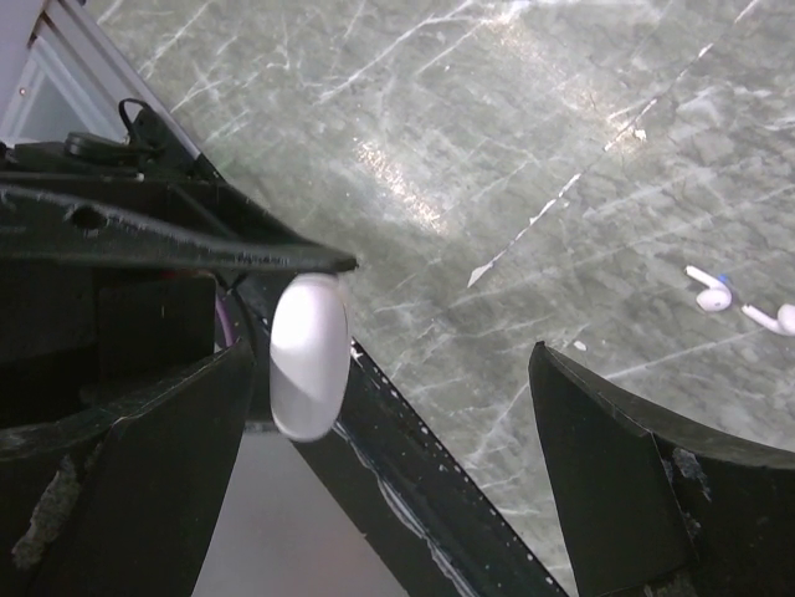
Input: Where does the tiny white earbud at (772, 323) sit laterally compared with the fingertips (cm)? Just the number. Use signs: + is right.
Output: 22.0
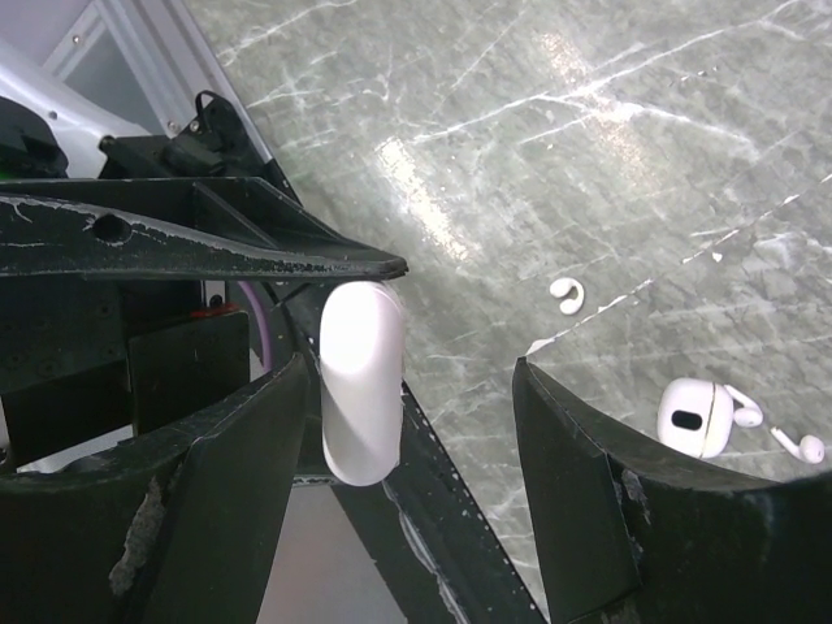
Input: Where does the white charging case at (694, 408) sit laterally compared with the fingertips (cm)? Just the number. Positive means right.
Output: 18.7
